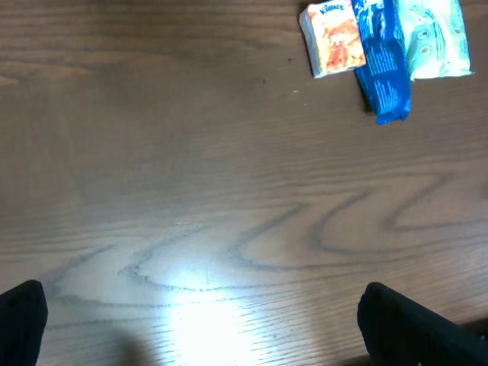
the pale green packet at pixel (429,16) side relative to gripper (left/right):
right
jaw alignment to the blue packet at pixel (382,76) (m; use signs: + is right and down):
+0.203, -0.019
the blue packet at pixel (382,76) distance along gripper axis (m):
0.310
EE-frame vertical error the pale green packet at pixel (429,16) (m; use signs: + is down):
-0.080
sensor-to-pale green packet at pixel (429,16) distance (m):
0.372
